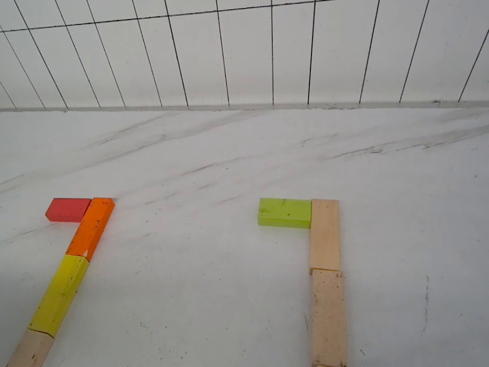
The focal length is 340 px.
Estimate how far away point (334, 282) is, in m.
0.333
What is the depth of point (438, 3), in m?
0.412
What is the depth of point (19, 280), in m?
0.423
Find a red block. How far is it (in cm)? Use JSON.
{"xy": [69, 210], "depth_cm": 46.3}
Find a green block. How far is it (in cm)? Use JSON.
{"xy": [284, 212], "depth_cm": 39.7}
